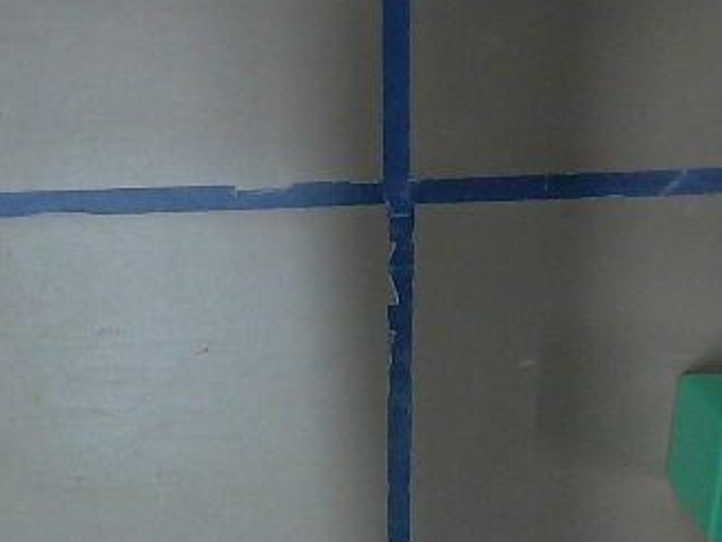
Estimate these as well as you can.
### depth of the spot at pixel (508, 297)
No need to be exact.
approximately 42 centimetres

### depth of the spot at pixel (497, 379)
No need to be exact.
approximately 43 centimetres

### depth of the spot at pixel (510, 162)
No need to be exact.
approximately 40 centimetres

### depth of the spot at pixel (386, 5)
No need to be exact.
approximately 38 centimetres

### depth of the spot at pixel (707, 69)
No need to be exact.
approximately 39 centimetres

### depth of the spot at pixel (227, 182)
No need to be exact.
approximately 39 centimetres

